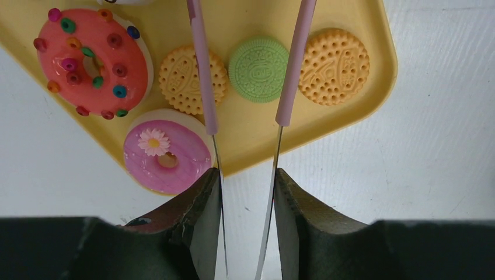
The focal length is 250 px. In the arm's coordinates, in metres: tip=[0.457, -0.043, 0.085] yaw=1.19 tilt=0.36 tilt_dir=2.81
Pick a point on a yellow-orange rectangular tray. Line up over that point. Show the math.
Yellow-orange rectangular tray: pixel (244, 140)
Going straight down, the gripper lands at: (250, 127)
Error right in the image: about -0.005 m
Error up in the image: about -0.012 m
Image right, in the arm's axes = (cos(yaw), sin(yaw)) = (cos(1.19), sin(1.19)) = (0.372, 0.928)
Image up, in the arm's axes = (-sin(yaw), cos(yaw)) = (-0.928, 0.372)
Move = error right * image right + error up * image up = -0.005 * (0.372, 0.928) + (-0.012) * (-0.928, 0.372) = (0.009, -0.009) m
Goal = tip + move = (0.457, -0.043) + (0.009, -0.009) = (0.466, -0.052) m
Length of the move = sqrt(0.009^2 + (-0.009)^2) = 0.013 m
Lined up already (within 0.02 m)? 0.013 < 0.02, so yes
